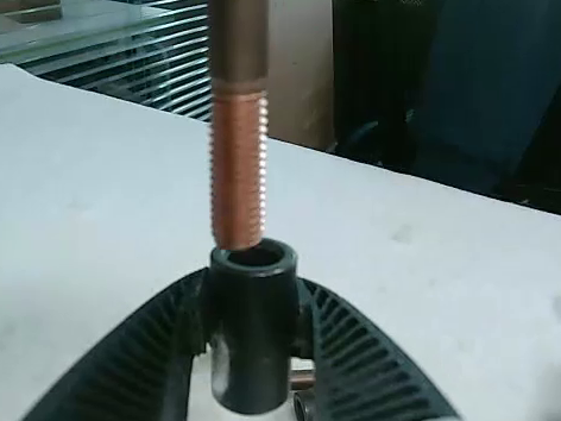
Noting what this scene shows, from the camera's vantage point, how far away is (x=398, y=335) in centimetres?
30.2

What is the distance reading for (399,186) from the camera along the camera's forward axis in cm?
45.1

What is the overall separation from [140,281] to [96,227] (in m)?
0.072

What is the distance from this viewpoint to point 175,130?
1.743 ft

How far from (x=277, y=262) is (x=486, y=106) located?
400 millimetres

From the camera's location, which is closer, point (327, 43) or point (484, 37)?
point (484, 37)

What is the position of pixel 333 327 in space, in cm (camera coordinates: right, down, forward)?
(1.1, 2.4, 11.0)

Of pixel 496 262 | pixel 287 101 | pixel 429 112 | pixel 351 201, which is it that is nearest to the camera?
pixel 496 262

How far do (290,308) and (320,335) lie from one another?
1.2 centimetres

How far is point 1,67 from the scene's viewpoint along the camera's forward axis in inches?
26.55

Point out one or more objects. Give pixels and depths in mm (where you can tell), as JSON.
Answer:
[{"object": "bolt", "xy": [238, 155]}, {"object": "sleeve", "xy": [253, 345], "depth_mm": 117}]

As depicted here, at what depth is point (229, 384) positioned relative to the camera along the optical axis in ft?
0.403

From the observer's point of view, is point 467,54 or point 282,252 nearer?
point 282,252

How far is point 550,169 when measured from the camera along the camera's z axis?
1.987ft

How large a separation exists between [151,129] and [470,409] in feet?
1.280

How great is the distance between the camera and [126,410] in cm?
8.5

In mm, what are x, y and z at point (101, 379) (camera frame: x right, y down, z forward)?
(-30, 29, 91)

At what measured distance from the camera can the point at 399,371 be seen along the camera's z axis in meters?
0.096
